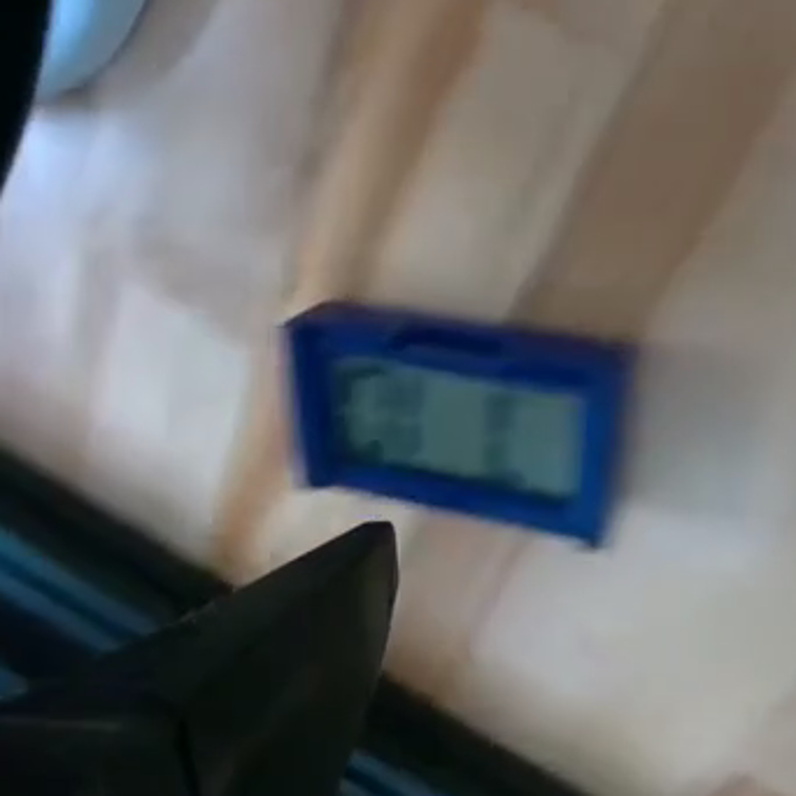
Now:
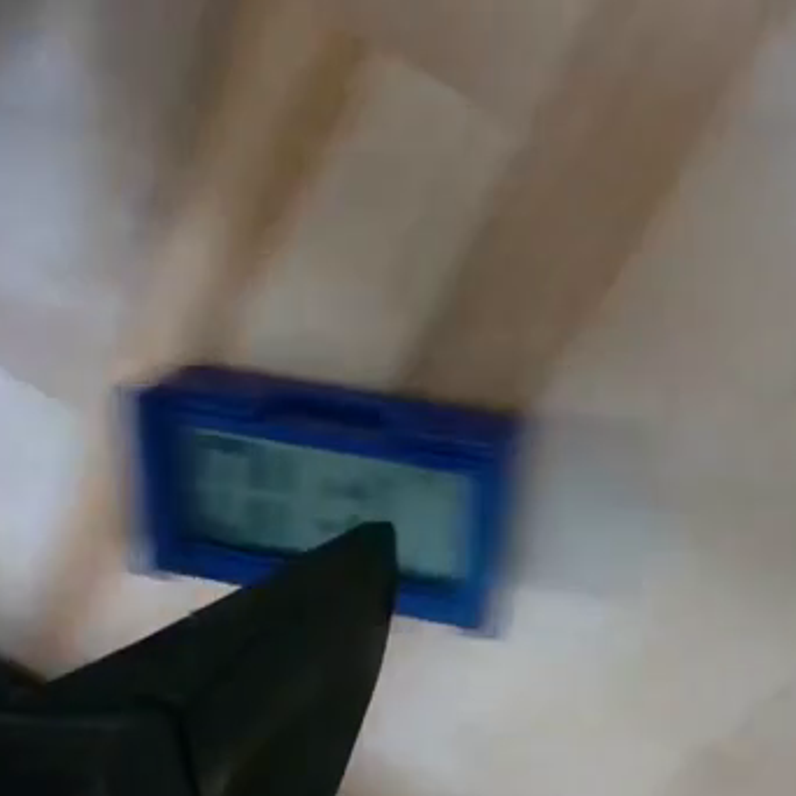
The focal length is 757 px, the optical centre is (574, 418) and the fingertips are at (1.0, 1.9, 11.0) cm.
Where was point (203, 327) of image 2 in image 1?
[347, 267]
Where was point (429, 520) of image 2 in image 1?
[545, 441]
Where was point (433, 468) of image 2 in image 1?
[549, 394]
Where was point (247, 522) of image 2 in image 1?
[387, 443]
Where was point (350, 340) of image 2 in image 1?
[471, 278]
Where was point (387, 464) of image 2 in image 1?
[508, 390]
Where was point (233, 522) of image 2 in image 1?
[375, 444]
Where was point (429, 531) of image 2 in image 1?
[545, 451]
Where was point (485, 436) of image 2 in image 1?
[596, 365]
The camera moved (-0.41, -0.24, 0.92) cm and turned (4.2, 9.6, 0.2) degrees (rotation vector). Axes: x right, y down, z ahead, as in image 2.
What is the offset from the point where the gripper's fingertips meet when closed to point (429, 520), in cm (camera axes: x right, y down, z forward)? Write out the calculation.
In image 1: (545, 441)
Lens distortion: small
Corrected for the turn = (545, 441) rotated by (-4.2, -9.6, -0.2) degrees = (416, 498)
Shift in y = 498 − 520 = -22 px
Pixels from centre = 498 − 418 = 80 px
Depth = (focal length × move down − pixels from centre × move ahead) / shift = (757 × (-0.24) − 80 × 0.92) / (-22) = (-181.68 − 73.6) / (-22) = -255.28 / (-22) = 11.6 cm
Right of the camera = (x − centre x) × depth / focal length = (429 − 574) × 11.6 / 757 = -2.2 cm
Down from the camera = (y − centre y) × depth / focal length = (520 − 418) × 11.6 / 757 = 1.6 cm
From the fingertips = (right, down, depth) − fingertips = (-2.2, 1.6, 11.6) − (1.0, 1.9, 11.0) = (-3.2, -0.3, 0.6) cm
Between the fingers? maybe
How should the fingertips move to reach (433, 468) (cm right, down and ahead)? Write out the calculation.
In image 1: (549, 394)
Lens distortion: small
Corrected for the turn = (549, 394) rotated by (-4.2, -9.6, -0.2) degrees = (420, 450)
Shift in y = 450 − 468 = -18 px
Pixels from centre = 450 − 418 = 32 px
Depth = (focal length × move down − pixels from centre × move ahead) / shift = (757 × (-0.24) − 32 × 0.92) / (-18) = (-181.68 − 29.44) / (-18) = -211.12 / (-18) = 11.7 cm
Right of the camera = (x − centre x) × depth / focal length = (433 − 574) × 11.7 / 757 = -2.2 cm
Down from the camera = (y − centre y) × depth / focal length = (468 − 418) × 11.7 / 757 = 0.8 cm
From the fingertips = (right, down, depth) − fingertips = (-2.2, 0.8, 11.7) − (1.0, 1.9, 11.0) = (-3.2, -1.1, 0.7) cm
Between the fingers? maybe
